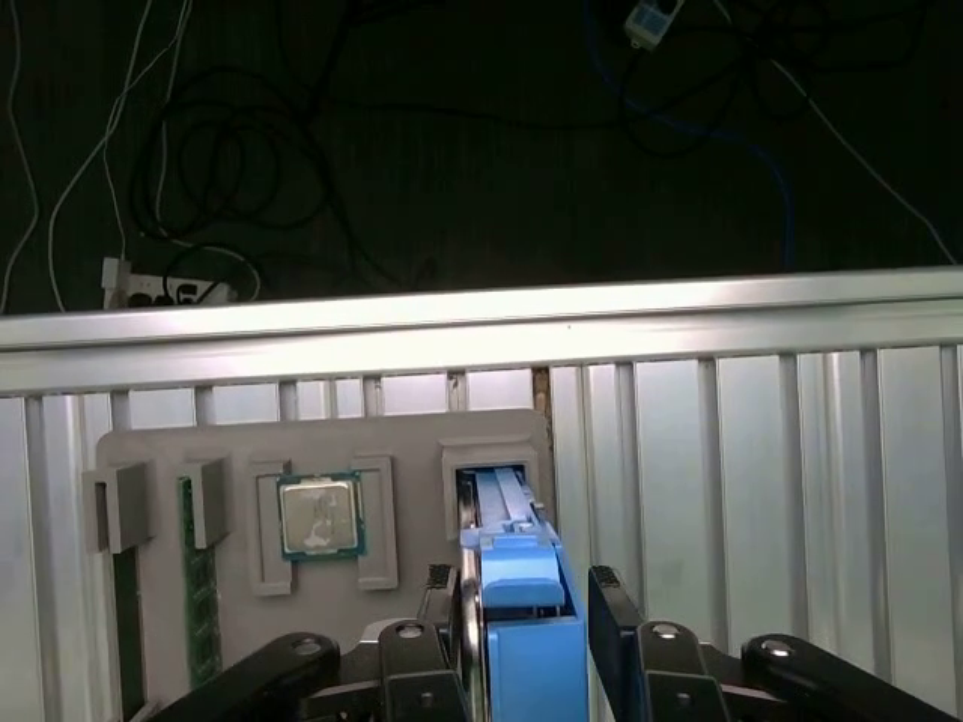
Prompt: Which horizontal direction should the processor chip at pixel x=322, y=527 be moved so that it is in the centre of the image, not off to one side?
Response: right

Prompt: For grasp planning: is the width of the processor chip less than 73 mm? (yes/no)
Response: Yes.

